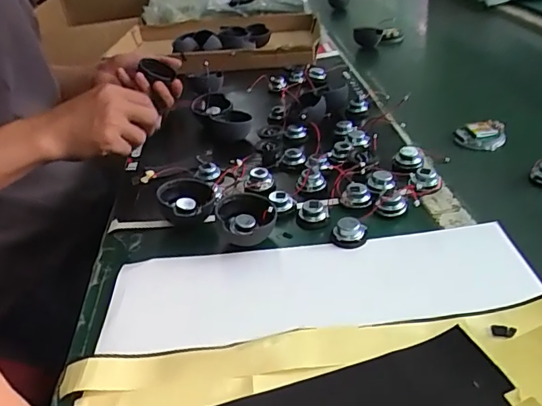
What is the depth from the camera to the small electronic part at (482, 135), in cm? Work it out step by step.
Edge pixels: (453, 136), (506, 136)
Actual span across the view ≈ 7.1 cm
Apparent span = 506 - 453 = 53 px
Focal length ≈ 500 px
Distance from the camera = focal length * actual span / apparent span = 500 * 7.1 / 53 = 67.0 cm
